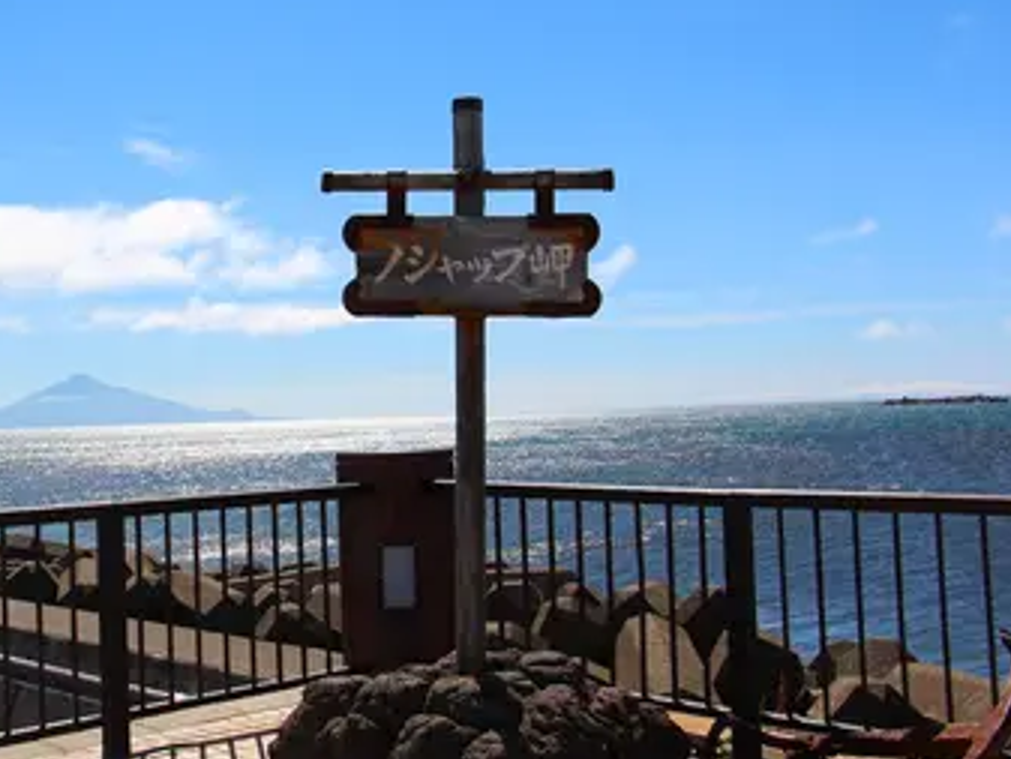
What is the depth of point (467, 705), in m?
5.014
